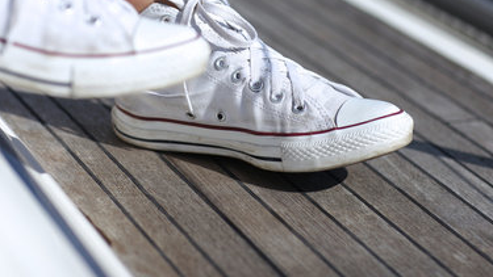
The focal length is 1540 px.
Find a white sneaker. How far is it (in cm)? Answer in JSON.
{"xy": [254, 100], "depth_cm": 136.2}
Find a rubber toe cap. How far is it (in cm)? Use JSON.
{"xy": [363, 112], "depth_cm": 134.6}
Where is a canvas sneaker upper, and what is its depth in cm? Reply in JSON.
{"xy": [237, 71], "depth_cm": 136.9}
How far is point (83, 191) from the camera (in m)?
1.357
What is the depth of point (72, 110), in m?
1.500
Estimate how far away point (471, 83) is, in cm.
172.1
